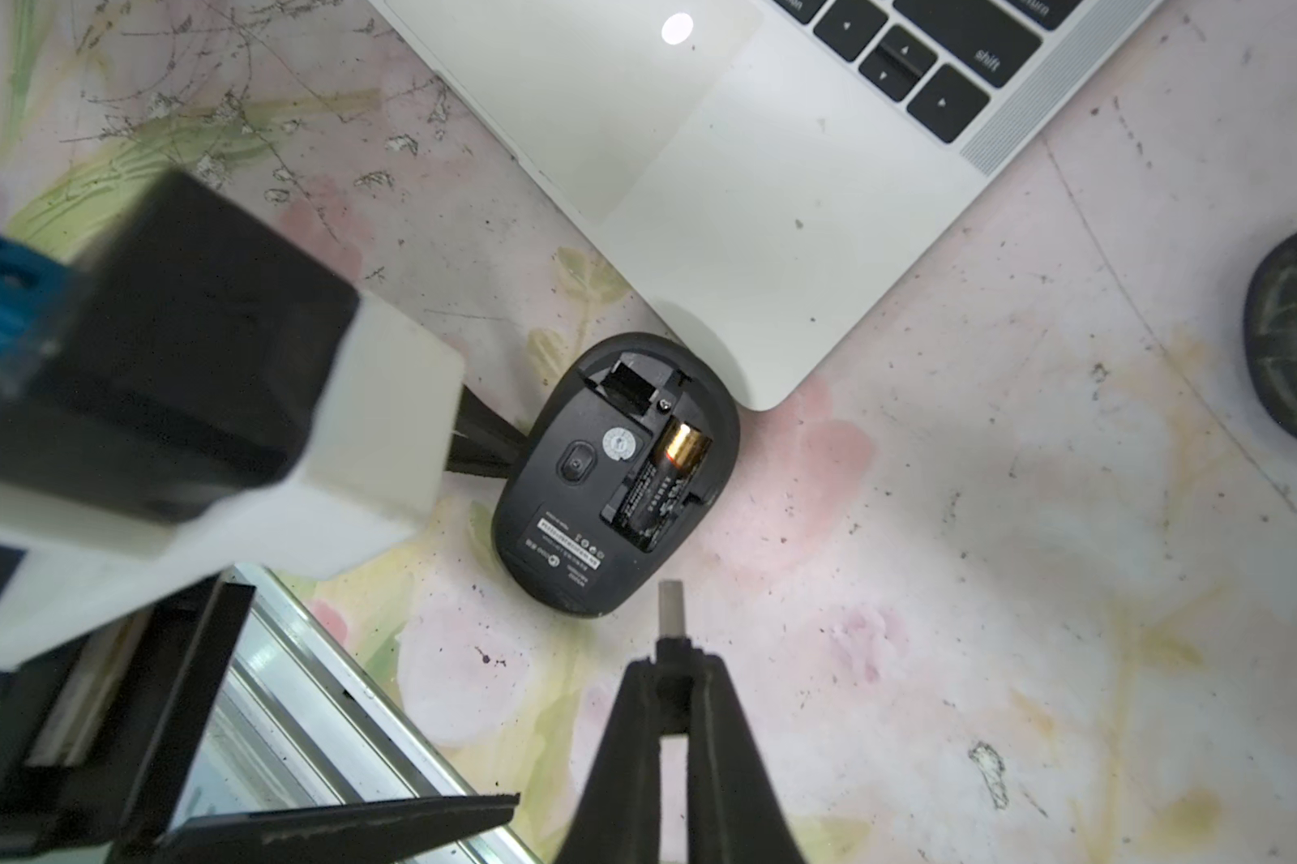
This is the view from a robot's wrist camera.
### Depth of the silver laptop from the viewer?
177 millimetres

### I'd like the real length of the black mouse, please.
94 millimetres

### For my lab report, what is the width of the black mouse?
59 millimetres

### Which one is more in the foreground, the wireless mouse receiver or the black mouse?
the wireless mouse receiver

